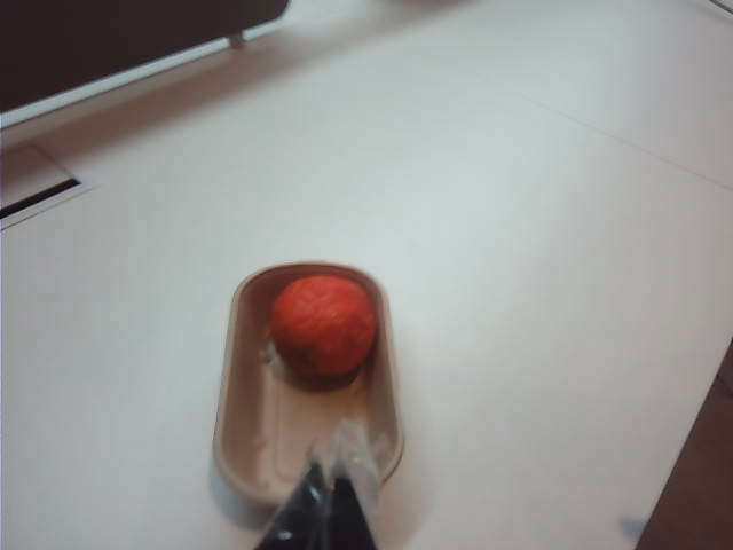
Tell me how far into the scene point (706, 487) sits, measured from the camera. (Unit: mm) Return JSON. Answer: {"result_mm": 364}
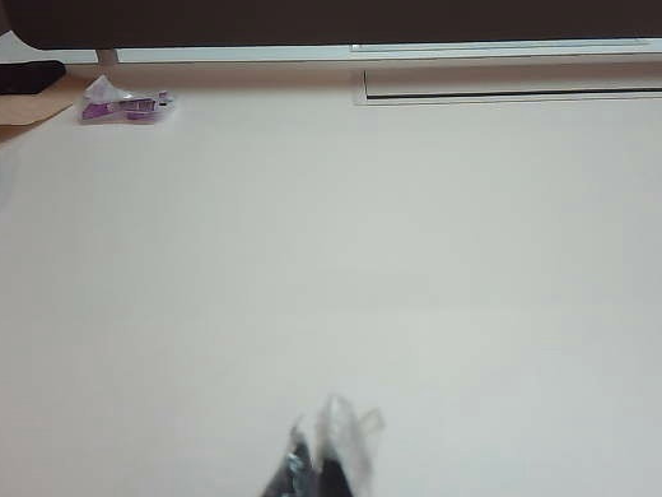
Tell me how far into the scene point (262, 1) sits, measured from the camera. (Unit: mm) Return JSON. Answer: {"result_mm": 674}
